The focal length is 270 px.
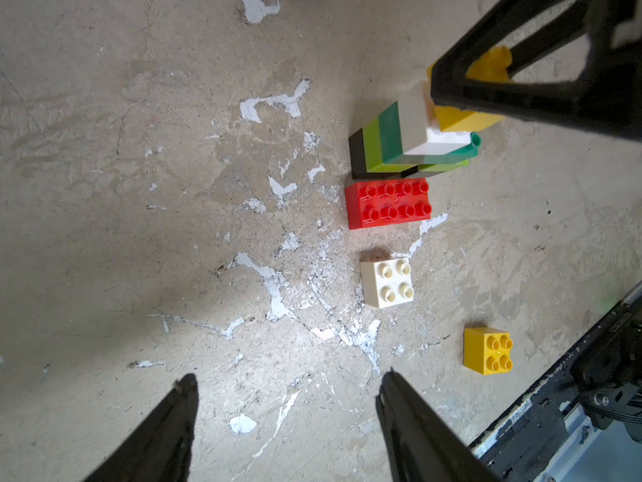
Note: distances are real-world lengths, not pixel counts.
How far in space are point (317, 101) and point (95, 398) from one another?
0.234 m

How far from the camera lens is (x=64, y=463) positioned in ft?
0.446

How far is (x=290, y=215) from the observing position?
0.196 metres

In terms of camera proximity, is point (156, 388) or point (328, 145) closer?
point (156, 388)

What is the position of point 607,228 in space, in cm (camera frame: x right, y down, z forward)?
(34.6, -1.5, 36.6)

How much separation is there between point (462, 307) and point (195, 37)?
11.65 inches

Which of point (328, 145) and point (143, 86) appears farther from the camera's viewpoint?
point (328, 145)

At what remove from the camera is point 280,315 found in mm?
190

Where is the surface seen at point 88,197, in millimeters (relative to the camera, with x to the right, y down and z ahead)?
(-136, -24, 145)

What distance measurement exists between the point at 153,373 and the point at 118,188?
0.107m

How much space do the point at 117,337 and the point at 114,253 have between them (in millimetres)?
46

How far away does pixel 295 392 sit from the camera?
19.3 centimetres

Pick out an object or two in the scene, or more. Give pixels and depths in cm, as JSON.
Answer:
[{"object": "loose yellow brick", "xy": [487, 350], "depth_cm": 24.5}, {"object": "white brick", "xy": [387, 281], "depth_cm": 20.5}, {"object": "red brick", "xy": [389, 204], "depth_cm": 21.0}]

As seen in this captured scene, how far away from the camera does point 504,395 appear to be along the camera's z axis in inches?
11.03

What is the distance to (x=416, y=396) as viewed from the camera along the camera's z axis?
0.277ft

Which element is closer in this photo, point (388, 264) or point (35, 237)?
point (35, 237)

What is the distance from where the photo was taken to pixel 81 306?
141 mm

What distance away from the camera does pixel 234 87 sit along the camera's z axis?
0.599 ft
